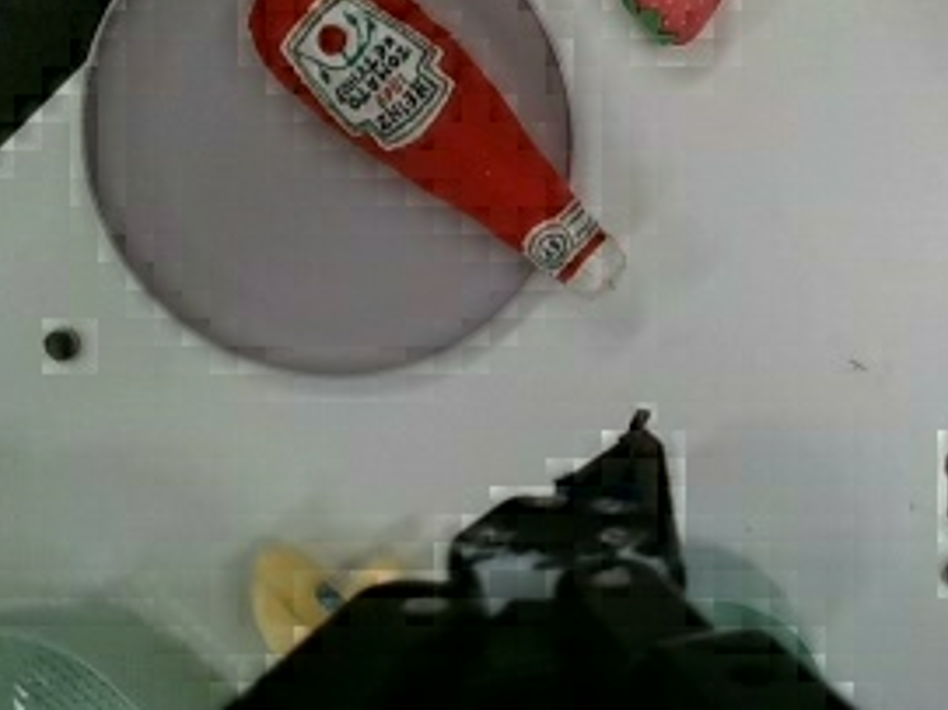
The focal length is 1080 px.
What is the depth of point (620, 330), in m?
0.56
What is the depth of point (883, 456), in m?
0.56
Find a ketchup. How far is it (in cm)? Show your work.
Location: (358, 50)
Edge pixels: (406, 176), (485, 77)
Span in the image = √((485 - 406)² + (176 - 77)²) = 127 px
Physical span ≈ 5.8 cm
Depth = focal length · physical span / span in the image = 1080 · 5.8 / 127 = 49.3 cm
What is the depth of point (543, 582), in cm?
11.1
